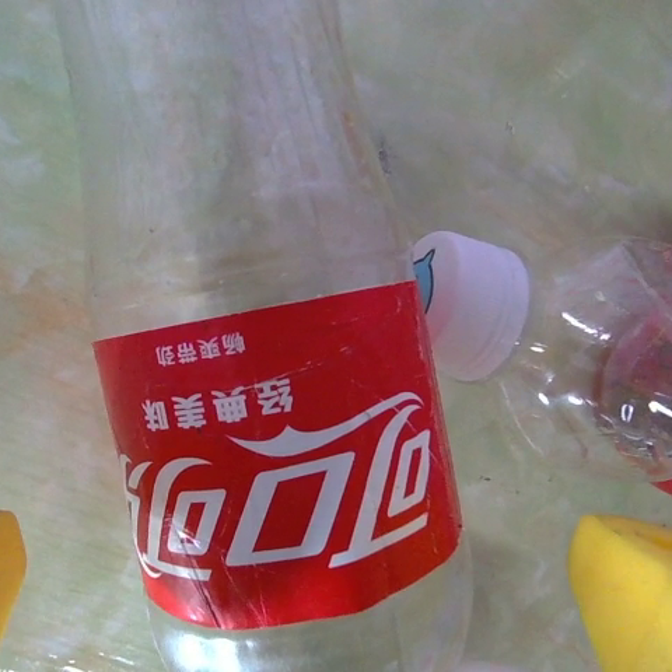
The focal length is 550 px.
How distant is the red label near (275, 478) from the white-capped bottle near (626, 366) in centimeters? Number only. 9.0
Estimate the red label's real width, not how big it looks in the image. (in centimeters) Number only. 5.3
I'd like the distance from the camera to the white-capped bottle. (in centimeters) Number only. 12.1
